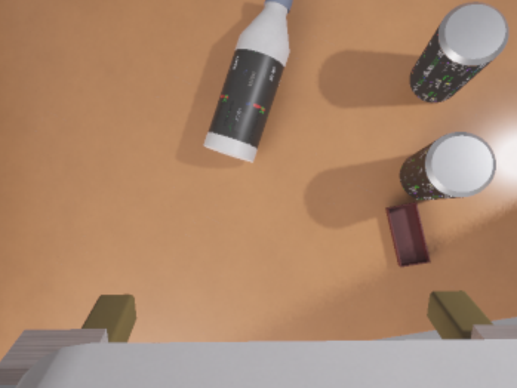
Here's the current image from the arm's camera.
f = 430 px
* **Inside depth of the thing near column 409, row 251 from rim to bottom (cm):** 1.5
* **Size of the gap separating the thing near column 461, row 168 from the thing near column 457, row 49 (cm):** 5.4
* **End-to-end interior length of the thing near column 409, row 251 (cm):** 6.1
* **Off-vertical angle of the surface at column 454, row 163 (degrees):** 90
